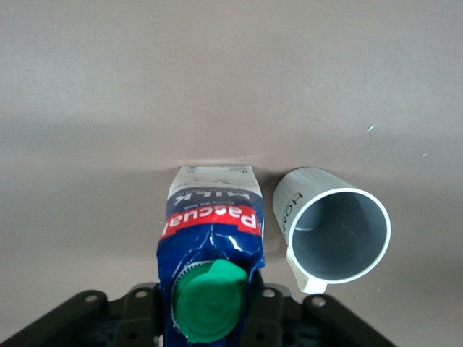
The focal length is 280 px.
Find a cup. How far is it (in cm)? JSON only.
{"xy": [332, 231], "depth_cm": 29.0}
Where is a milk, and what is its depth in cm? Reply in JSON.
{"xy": [212, 231], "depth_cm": 13.0}
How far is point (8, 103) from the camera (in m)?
0.28
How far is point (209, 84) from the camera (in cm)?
28.1
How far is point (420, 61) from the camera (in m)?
0.28
